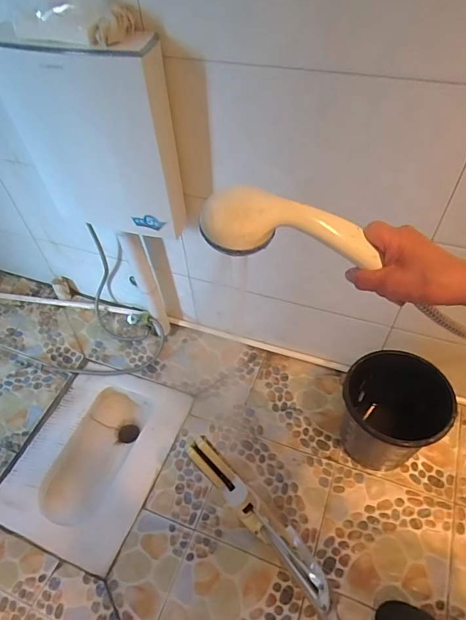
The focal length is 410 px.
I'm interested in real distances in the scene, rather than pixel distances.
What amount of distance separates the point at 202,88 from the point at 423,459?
1066 millimetres

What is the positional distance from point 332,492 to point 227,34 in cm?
106.7

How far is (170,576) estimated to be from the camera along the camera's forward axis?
3.168 ft

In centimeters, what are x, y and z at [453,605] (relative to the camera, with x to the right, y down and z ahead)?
(49.6, 66.5, 90.0)

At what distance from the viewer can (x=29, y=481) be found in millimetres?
1149

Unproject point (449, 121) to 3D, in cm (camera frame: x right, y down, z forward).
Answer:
(34.5, -30.0, 67.6)

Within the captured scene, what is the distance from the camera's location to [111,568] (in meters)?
0.996

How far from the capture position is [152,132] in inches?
35.29

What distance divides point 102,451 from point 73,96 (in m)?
1.015

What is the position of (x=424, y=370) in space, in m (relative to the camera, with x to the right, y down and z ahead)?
(0.483, 0.154, 1.037)

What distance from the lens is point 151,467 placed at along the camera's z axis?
1.192m

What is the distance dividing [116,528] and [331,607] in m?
0.661

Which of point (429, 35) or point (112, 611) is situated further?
point (112, 611)

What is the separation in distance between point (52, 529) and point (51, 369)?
1.751 feet

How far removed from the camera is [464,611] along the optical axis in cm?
89.1

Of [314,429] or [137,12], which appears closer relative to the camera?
[137,12]

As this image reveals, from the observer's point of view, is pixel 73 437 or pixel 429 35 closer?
pixel 429 35

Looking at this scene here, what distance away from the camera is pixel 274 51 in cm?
70.4

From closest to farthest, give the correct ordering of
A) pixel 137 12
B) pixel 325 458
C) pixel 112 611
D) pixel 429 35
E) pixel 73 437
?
pixel 429 35, pixel 137 12, pixel 112 611, pixel 325 458, pixel 73 437

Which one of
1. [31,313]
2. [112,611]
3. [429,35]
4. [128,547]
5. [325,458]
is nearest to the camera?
[429,35]

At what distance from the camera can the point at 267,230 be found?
0.380 m

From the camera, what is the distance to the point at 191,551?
1000 millimetres

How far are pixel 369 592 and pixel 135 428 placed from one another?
838mm
